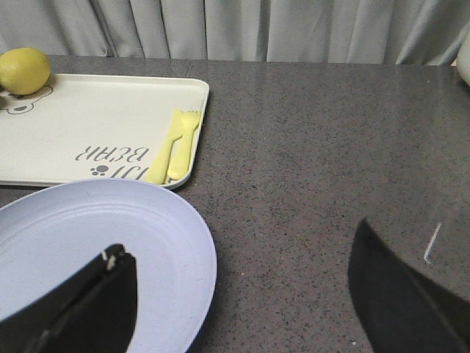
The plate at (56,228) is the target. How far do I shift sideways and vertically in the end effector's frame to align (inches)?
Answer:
6.8 left, 4.2 down
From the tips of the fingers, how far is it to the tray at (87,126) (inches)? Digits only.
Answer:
17.2
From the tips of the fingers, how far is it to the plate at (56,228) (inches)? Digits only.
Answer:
11.5
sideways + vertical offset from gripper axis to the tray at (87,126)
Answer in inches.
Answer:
8.0 left, 2.0 down
